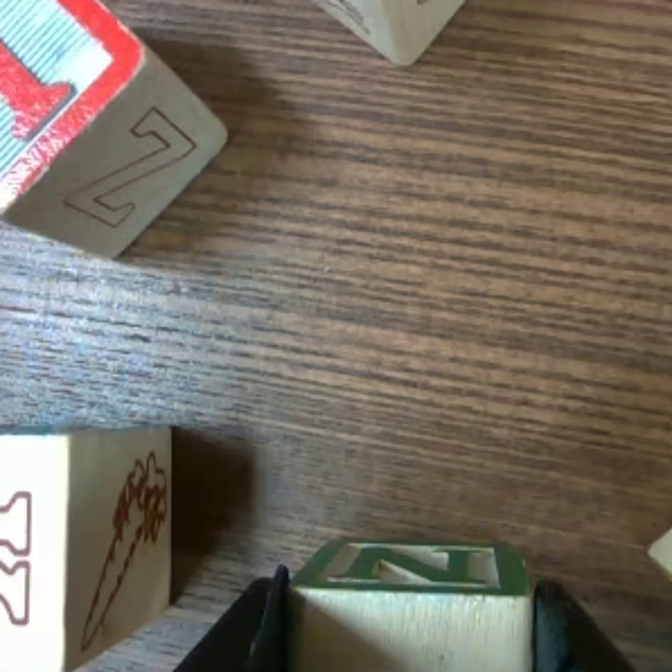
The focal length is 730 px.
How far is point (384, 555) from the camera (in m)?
0.103
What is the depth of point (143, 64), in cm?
9.4
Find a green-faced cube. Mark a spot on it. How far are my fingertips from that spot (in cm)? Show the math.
Where the fingertips would meet: pixel (408, 615), depth ≈ 9.5 cm
Green-faced cube: pixel (409, 607), depth ≈ 8.3 cm
Ahead = object depth - fingertip depth = 8.3 - 9.5 = -1.2 cm
Right of the fingertips ≈ 0.0 cm
Down from the fingertips ≈ -0.5 cm
Straight-line distance = sqrt(ahead^2 + right^2 + down^2) = sqrt((-1.2)^2 + 0.0^2 + (-0.5)^2) = 1.3 cm
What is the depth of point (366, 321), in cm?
11.9
